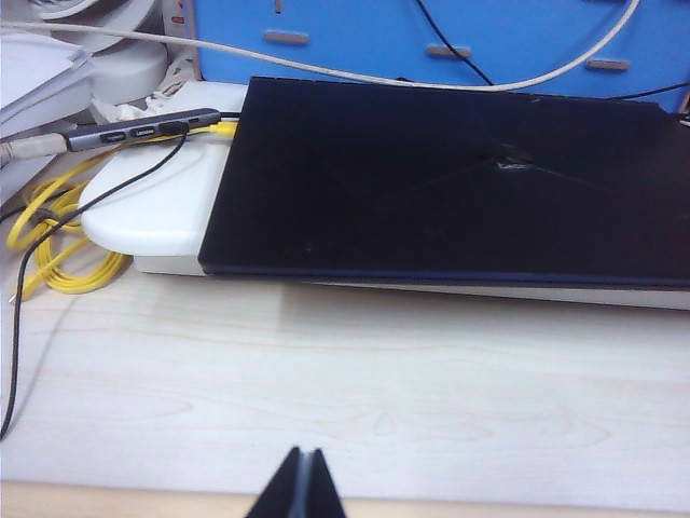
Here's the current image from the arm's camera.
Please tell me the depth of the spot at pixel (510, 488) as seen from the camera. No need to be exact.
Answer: Maybe 24 cm.
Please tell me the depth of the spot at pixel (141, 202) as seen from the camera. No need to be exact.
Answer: Maybe 31 cm.
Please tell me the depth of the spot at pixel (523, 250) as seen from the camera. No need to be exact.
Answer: Maybe 26 cm.
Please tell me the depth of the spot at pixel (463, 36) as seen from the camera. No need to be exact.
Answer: Maybe 46 cm.
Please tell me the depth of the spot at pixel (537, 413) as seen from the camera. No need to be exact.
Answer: Maybe 27 cm.
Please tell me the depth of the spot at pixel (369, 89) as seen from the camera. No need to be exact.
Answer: Maybe 41 cm.
